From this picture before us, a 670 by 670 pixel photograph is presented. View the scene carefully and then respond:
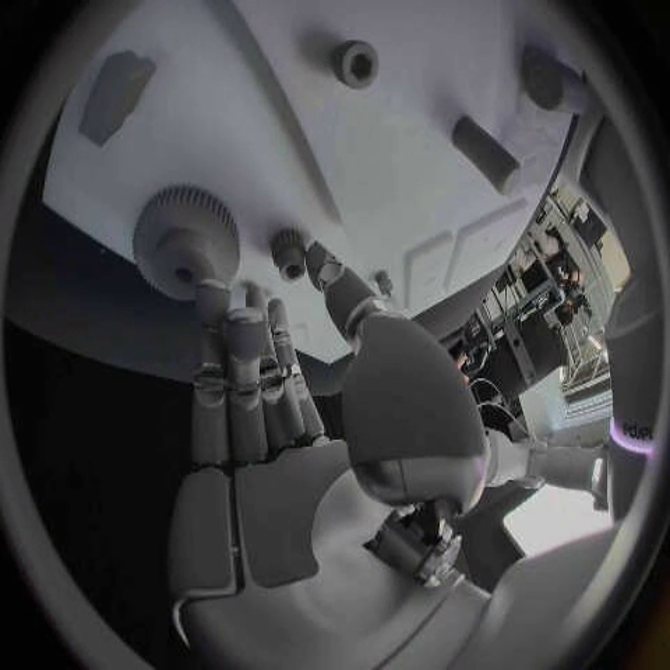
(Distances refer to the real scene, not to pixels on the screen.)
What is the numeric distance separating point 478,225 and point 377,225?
0.417 feet

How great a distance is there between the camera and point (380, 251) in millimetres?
149

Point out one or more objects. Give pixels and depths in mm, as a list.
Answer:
- big toothed gear [186,237]: 67 mm
- small gear [289,251]: 103 mm

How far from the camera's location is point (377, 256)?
0.152 m

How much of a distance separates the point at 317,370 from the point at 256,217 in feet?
1.008

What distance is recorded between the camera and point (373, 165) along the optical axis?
0.076 metres

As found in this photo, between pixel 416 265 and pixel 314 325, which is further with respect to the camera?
pixel 314 325

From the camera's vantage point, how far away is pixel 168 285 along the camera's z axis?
0.077 m

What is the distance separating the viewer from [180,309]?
0.125 metres

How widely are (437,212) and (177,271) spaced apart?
0.175m

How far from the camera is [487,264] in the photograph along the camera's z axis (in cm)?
23.2

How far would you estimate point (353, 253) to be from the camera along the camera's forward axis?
0.142 m

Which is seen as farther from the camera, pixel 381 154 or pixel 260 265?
pixel 260 265

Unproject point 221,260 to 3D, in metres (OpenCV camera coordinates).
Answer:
(-0.057, -0.031, 0.086)

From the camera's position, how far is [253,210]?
0.087m

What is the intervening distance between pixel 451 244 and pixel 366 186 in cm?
12.8

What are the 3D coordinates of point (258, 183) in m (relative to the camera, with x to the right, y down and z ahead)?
(-0.035, -0.059, 0.077)

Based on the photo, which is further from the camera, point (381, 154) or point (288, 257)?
point (288, 257)
